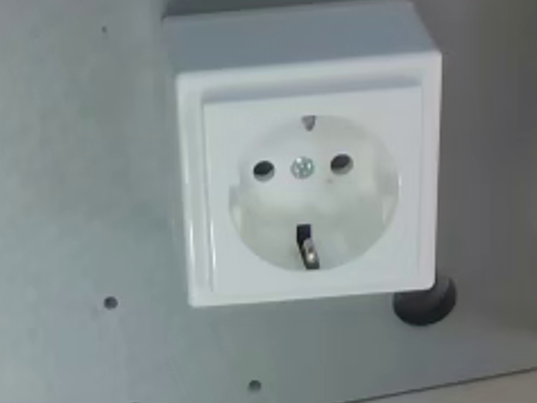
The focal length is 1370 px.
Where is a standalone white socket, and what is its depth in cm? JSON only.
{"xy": [309, 105], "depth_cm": 31.2}
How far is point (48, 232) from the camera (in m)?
0.383
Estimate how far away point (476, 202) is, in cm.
37.9
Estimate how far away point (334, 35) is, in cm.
32.9
